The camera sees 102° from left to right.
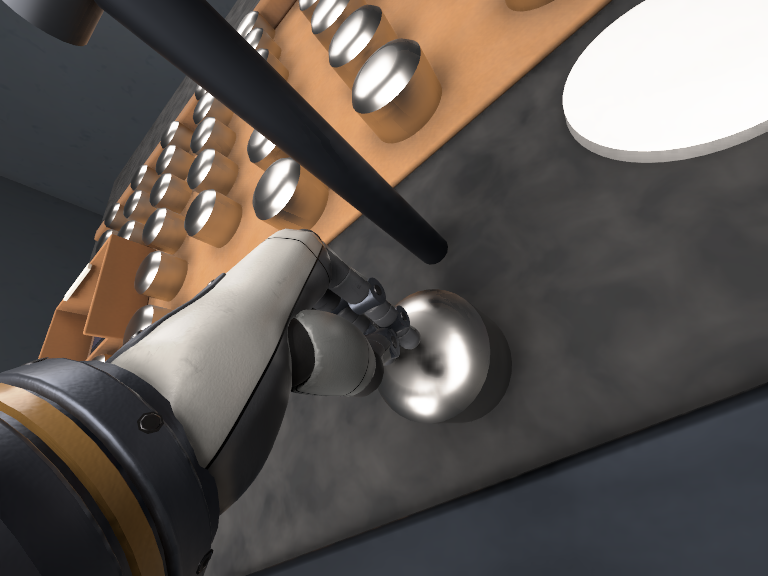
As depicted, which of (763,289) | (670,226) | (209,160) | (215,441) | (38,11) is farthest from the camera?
(209,160)

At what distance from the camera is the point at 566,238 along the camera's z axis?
22.4cm

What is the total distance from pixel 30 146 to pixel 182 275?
1.920 metres

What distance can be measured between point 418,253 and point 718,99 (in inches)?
8.05

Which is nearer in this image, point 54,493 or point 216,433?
point 54,493

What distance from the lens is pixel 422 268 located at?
0.950 feet

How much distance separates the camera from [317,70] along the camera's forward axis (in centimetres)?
54.7

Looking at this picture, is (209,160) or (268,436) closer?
(268,436)

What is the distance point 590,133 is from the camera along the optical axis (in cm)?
22.4

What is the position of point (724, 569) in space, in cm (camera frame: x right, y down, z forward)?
(14.0, 11.6, 12.8)

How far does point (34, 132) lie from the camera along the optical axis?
5.199 feet

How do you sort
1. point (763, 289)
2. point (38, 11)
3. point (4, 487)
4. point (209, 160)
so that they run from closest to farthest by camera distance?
point (4, 487)
point (38, 11)
point (763, 289)
point (209, 160)

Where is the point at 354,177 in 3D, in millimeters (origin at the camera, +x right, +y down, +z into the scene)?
(-18, -66, 187)

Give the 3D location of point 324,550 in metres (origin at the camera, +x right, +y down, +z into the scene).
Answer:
(-0.045, 0.200, 0.238)

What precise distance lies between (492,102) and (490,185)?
0.092m

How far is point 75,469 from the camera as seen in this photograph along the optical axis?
47 millimetres

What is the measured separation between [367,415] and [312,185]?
0.269 metres

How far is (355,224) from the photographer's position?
0.367 metres

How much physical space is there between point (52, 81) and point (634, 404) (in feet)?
7.736

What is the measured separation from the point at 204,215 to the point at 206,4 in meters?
0.431

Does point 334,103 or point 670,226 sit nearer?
point 670,226

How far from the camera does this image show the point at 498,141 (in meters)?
0.285

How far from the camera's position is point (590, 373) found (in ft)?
0.624
